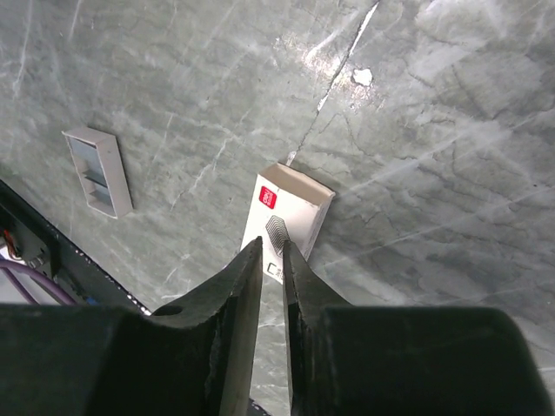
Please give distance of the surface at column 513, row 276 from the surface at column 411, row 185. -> Roughly 0.051 meters.
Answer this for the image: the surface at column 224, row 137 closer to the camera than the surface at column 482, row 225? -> no
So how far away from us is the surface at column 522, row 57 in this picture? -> The surface at column 522, row 57 sits about 0.097 meters away.
